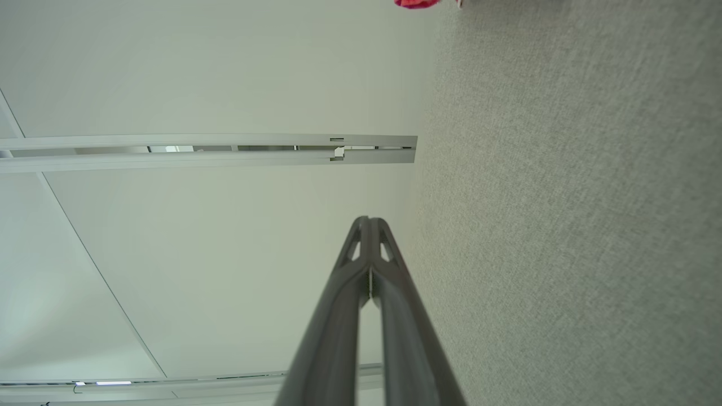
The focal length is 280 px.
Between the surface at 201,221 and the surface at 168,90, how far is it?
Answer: 33.8 centimetres
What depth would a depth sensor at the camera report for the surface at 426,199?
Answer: 35.6 centimetres
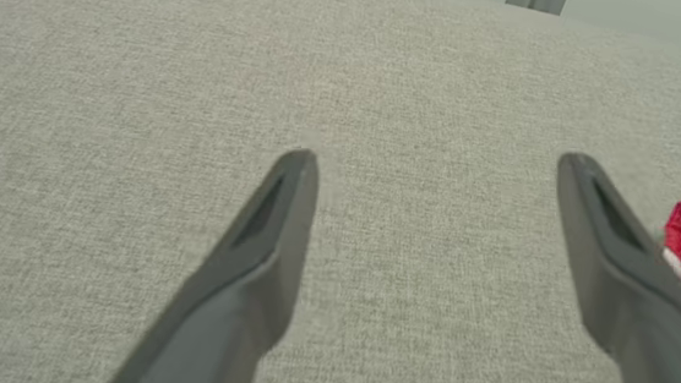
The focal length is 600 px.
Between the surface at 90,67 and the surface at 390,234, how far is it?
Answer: 15.7 centimetres
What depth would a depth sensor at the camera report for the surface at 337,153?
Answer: 25.6 centimetres
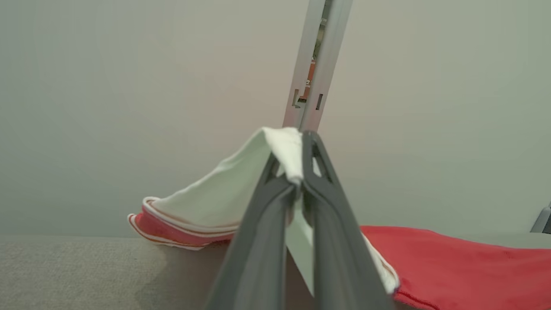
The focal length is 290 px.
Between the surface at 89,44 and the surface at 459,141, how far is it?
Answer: 82.6 centimetres
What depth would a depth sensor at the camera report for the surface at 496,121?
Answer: 72.6 centimetres
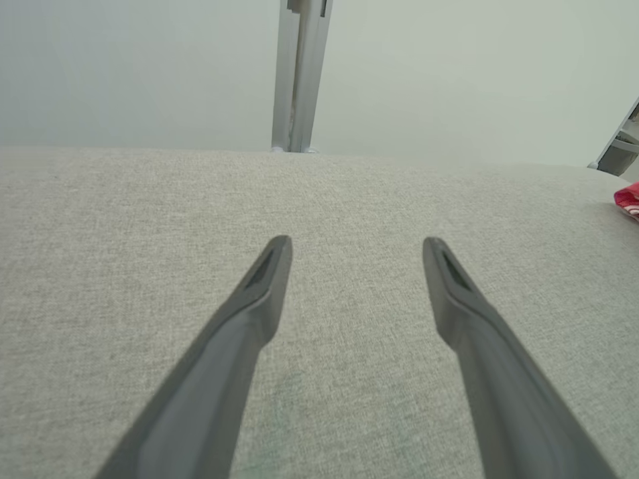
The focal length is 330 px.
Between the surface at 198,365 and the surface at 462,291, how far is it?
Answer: 6.2 centimetres
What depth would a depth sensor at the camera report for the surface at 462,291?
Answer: 8.0 centimetres
